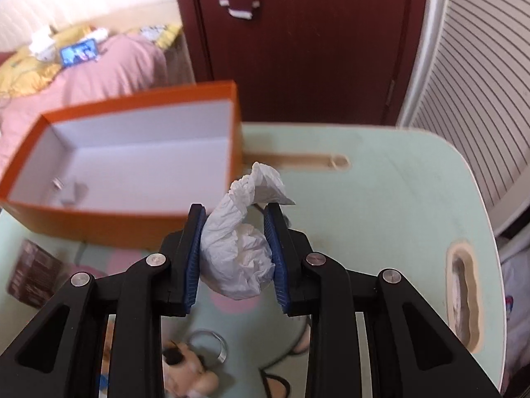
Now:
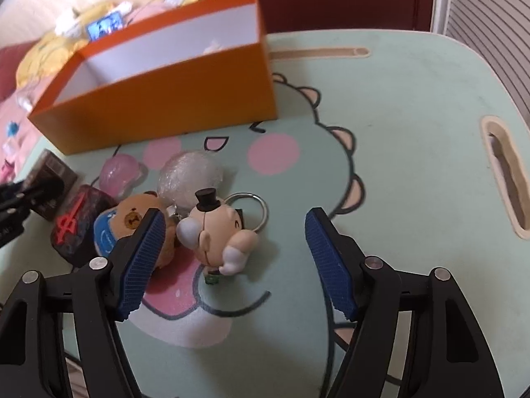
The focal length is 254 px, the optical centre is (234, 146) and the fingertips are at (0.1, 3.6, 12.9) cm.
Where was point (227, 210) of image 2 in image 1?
[190, 366]
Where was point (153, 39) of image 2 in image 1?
[123, 120]
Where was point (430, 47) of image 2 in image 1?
[414, 152]
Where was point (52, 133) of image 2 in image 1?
[14, 214]
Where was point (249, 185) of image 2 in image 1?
[210, 322]
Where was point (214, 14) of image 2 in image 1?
[188, 105]
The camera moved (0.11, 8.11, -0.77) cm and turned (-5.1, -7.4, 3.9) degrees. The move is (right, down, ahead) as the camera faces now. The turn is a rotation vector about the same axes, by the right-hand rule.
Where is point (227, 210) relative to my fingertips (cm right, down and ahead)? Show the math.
Match in image 1: (190, 366)
Lens distortion: too large to triangulate
Depth ≈ 11.9 cm
Right of the camera = (x - centre x) · depth / focal length = (227 - 234) · 11.9 / 254 = -0.3 cm
Down from the camera = (y - centre y) · depth / focal length = (210 - 146) · 11.9 / 254 = 3.0 cm
Offset = (right, down, depth) - fingertips = (-0.3, 3.0, 11.9) - (0.1, 3.6, 12.9) = (-0.4, -0.6, -1.0) cm
Would the fingertips close on that exact spot? yes
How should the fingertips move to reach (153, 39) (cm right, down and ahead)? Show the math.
Match in image 1: (123, 120)
Lens distortion: too large to triangulate
Depth ≈ 26.5 cm
Right of the camera ≈ -9.3 cm
Down from the camera ≈ -12.3 cm
Offset = (right, down, depth) - fingertips = (-9.3, -12.3, 26.5) - (0.1, 3.6, 12.9) = (-9.4, -15.9, 13.6) cm
Would the fingertips close on that exact spot? no
